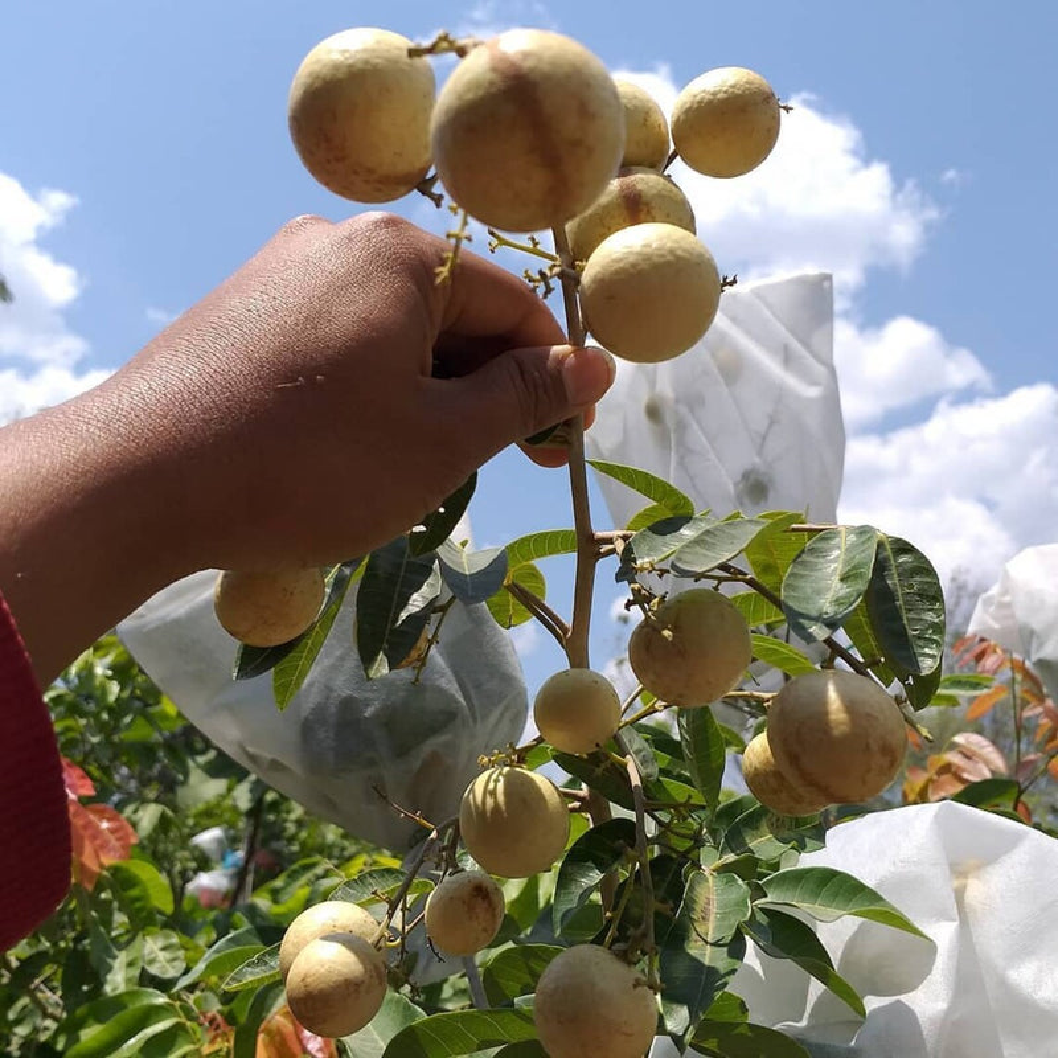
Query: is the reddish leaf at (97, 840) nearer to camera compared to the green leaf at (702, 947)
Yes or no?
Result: No
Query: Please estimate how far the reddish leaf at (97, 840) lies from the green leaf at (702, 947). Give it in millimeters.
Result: 732 mm
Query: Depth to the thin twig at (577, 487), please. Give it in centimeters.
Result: 68.0 cm
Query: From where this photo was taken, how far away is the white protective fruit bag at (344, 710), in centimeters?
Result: 106.8 cm
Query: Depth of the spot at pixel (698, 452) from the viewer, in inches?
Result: 49.5 in
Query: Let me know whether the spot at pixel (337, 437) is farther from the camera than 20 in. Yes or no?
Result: Yes
